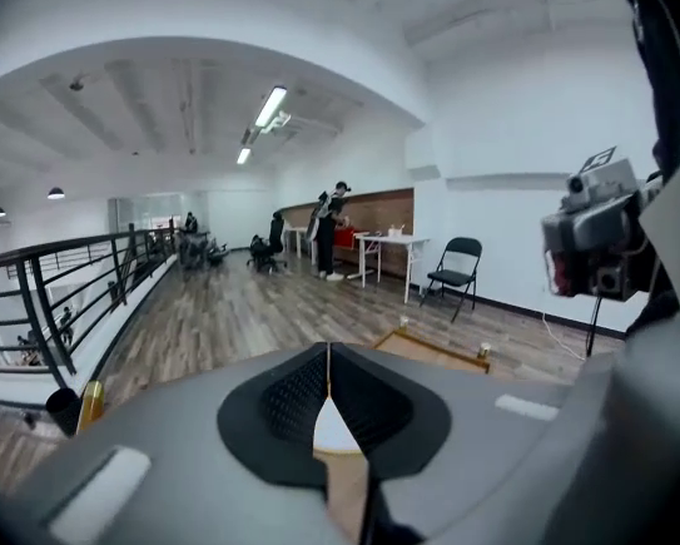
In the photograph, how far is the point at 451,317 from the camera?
1.87m

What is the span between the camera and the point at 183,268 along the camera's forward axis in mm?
3622

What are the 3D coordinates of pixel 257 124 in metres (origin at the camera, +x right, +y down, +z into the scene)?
(-1.505, -2.714, 2.669)

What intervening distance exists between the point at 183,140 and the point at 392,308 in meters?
6.24

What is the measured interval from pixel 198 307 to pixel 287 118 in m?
3.23

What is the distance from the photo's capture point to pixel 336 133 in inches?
128.36

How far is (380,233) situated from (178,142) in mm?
5727

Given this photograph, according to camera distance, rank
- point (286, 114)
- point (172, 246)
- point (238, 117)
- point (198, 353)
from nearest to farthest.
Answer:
point (198, 353)
point (286, 114)
point (238, 117)
point (172, 246)

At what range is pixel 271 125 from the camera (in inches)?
106.73

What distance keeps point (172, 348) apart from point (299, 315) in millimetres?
1282

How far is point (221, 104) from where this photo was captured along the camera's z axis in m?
2.39

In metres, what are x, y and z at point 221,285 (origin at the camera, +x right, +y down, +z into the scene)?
(-1.946, 0.240, 2.773)

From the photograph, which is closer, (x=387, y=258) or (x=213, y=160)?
(x=387, y=258)

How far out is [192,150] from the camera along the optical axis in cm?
388.3

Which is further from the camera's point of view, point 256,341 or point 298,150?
point 298,150

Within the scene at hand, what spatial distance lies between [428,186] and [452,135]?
68.0cm

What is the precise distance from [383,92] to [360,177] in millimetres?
1873

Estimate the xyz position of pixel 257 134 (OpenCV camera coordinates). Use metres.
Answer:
(-1.651, -2.769, 3.007)

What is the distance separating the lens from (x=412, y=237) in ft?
7.71

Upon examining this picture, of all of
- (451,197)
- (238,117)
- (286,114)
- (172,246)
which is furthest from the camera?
(172,246)

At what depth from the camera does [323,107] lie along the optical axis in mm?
2757

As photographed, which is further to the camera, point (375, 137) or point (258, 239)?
point (258, 239)

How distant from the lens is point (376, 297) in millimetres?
2449
